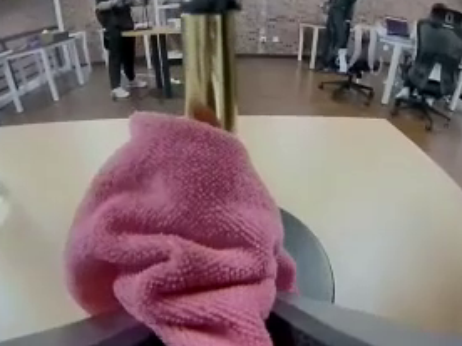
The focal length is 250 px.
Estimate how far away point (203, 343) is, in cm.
6.0
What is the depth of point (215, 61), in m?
0.068
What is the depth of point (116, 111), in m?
2.514
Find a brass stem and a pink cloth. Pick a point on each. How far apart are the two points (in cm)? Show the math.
Brass stem: at (206, 34), depth ≈ 6.4 cm
Pink cloth: at (176, 229), depth ≈ 7.6 cm
Gap in the image plane ≈ 5.6 cm
Depth gap = 7.6 − 6.4 = 1.2 cm
Total distance = √(gap in the image plane² + depth gap²) = √(5.6² + 1.2²) = 5.7 cm
